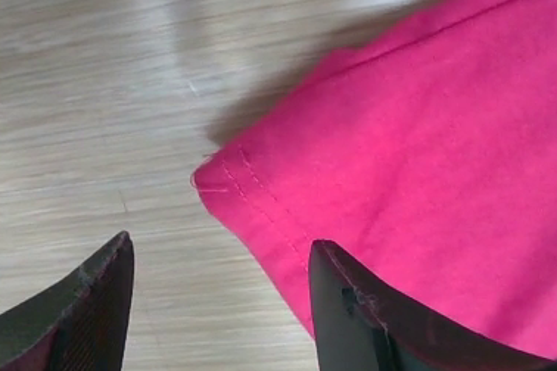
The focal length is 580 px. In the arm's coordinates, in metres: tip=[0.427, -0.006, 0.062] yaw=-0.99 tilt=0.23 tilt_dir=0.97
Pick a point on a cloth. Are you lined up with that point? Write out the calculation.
Cloth: pixel (504, 155)
Going straight down, the gripper lands at: (237, 160)
Gap right in the picture ≈ 0.085 m
Gap up in the picture ≈ 0.000 m
Picture right, in the arm's axes = (cos(yaw), sin(yaw)) = (cos(-0.99), sin(-0.99)) = (0.549, -0.836)
Picture up, in the arm's axes = (-sin(yaw), cos(yaw)) = (0.836, 0.549)
Move = gap right * picture right + gap up * picture up = 0.085 * (0.549, -0.836) + 0.000 * (0.836, 0.549) = (0.047, -0.071) m
Goal = tip + move = (0.427, -0.006) + (0.047, -0.071) = (0.474, -0.077) m
Distance to move = sqrt(0.047^2 + (-0.071)^2) = 0.085 m
Lined up (within 0.02 m)? 0.085 >= 0.02, so no
